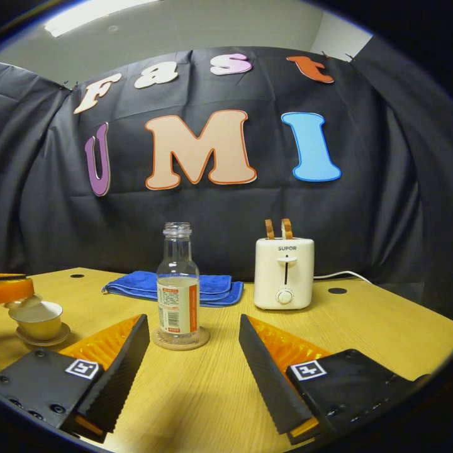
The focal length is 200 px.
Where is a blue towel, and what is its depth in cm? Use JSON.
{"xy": [136, 285], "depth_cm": 52.0}
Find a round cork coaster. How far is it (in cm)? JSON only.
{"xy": [201, 337], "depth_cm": 27.2}
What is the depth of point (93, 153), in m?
0.742
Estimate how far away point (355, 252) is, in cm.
49.8
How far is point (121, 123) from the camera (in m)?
0.699
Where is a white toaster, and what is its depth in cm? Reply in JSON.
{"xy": [284, 255], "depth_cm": 35.4}
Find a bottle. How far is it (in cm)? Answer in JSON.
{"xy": [178, 272], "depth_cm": 25.5}
